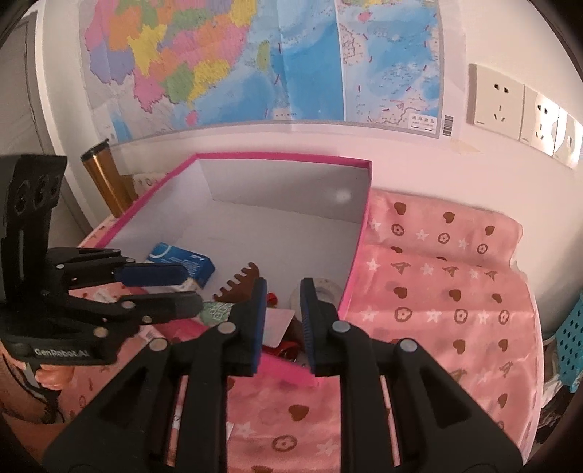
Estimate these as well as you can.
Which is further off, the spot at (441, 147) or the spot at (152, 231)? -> The spot at (152, 231).
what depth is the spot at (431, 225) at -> Around 27.4 cm.
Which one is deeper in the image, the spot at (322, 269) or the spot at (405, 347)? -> The spot at (322, 269).
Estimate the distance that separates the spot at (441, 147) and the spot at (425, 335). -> Around 23.4 cm.
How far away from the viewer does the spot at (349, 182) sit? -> Around 28.2 cm.
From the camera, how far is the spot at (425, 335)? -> Around 18.4 cm.
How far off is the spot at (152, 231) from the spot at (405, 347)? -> Around 34.5 cm.
